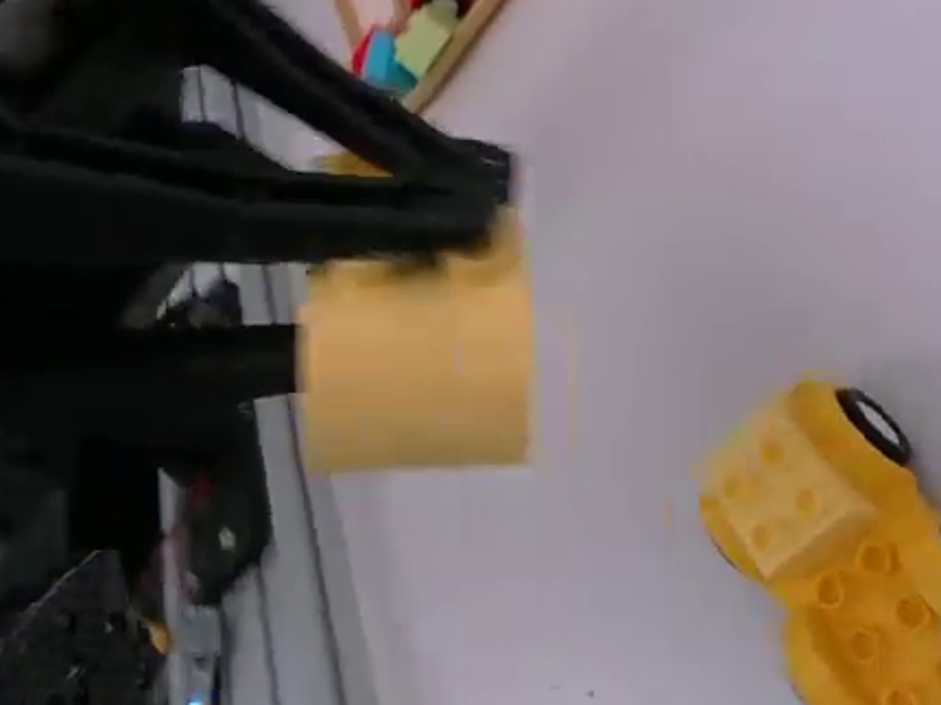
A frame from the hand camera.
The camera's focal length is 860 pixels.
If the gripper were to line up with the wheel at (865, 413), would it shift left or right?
Right, no doubt.

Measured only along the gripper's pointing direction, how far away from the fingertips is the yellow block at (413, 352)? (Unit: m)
0.032 meters.

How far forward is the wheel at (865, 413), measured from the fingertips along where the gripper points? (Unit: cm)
13.9 centimeters or so.

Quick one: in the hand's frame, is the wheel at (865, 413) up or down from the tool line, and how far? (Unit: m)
Move 0.072 meters down.

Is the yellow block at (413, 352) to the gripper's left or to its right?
The answer is left.

